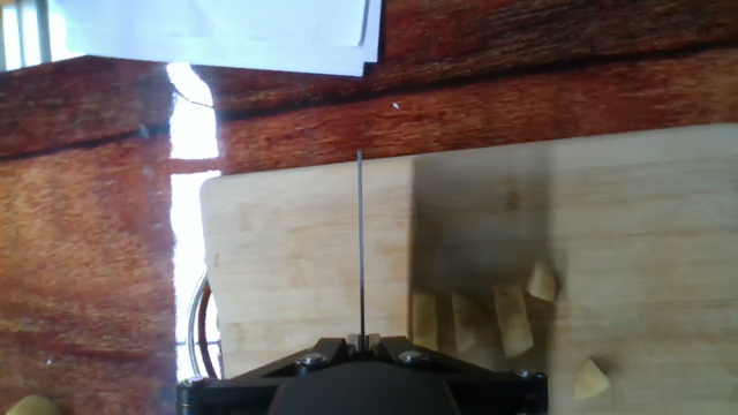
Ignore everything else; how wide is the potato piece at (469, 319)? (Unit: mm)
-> 19mm
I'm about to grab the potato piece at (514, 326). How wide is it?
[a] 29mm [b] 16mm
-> [b] 16mm
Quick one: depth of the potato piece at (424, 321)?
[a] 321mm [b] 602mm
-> [a] 321mm
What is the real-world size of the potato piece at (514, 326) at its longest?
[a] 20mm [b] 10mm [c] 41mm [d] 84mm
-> [c] 41mm
